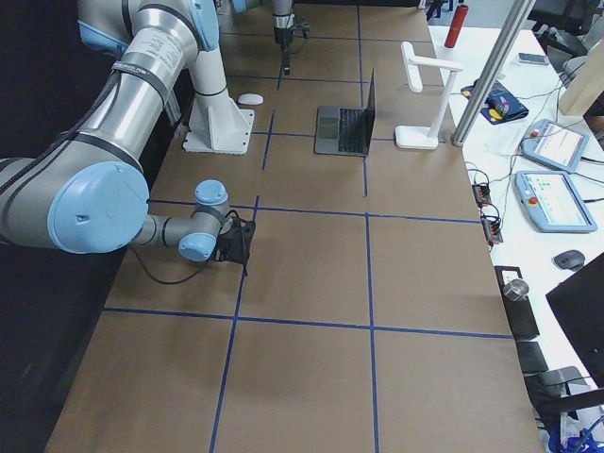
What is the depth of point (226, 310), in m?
1.036
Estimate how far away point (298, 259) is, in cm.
113.3
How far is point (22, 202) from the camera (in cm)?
40.0
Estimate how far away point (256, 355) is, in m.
0.965
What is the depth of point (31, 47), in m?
0.781
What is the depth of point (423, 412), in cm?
88.6
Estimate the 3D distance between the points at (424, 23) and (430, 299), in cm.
174.9
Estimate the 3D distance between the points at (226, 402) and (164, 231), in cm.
46.7
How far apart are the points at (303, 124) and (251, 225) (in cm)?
69.2
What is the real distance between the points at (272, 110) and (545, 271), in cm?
124.4
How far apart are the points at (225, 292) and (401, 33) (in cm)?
174.7
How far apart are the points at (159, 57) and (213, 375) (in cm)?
77.4
